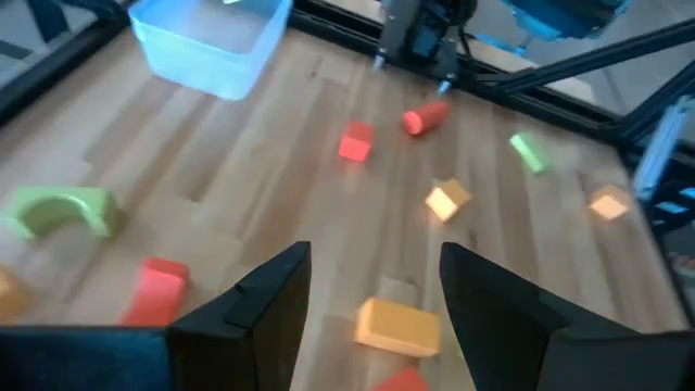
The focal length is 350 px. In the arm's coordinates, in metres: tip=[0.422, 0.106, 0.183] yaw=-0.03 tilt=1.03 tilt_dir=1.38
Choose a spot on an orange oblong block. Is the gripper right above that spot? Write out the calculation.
Orange oblong block: pixel (396, 327)
Where the gripper would land: (297, 380)
Gap right in the image ~ 0.071 m
Gap up in the image ~ 0.037 m
Image right, in the arm's axes = (cos(yaw), sin(yaw)) = (cos(-0.03), sin(-0.03)) = (1.000, -0.030)
Image up, in the arm's axes = (-sin(yaw), cos(yaw)) = (0.030, 1.000)
Move = gap right * image right + gap up * image up = 0.071 * (1.000, -0.030) + 0.037 * (0.030, 1.000) = (0.072, 0.035) m
Goal = tip + move = (0.422, 0.106) + (0.072, 0.035) = (0.494, 0.141) m
Distance to move = sqrt(0.072**2 + 0.035**2) = 0.080 m
Lined up (within 0.02 m)? 0.080 >= 0.02, so no
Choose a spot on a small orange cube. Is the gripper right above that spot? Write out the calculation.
Small orange cube: pixel (447, 197)
Where the gripper would land: (297, 380)
Gap right in the image ~ 0.139 m
Gap up in the image ~ 0.175 m
Image right, in the arm's axes = (cos(yaw), sin(yaw)) = (cos(-0.03), sin(-0.03)) = (1.000, -0.030)
Image up, in the arm's axes = (-sin(yaw), cos(yaw)) = (0.030, 1.000)
Move = gap right * image right + gap up * image up = 0.139 * (1.000, -0.030) + 0.175 * (0.030, 1.000) = (0.144, 0.171) m
Goal = tip + move = (0.422, 0.106) + (0.144, 0.171) = (0.566, 0.277) m
Distance to move = sqrt(0.144**2 + 0.171**2) = 0.224 m
Lined up (within 0.02 m)? 0.224 >= 0.02, so no
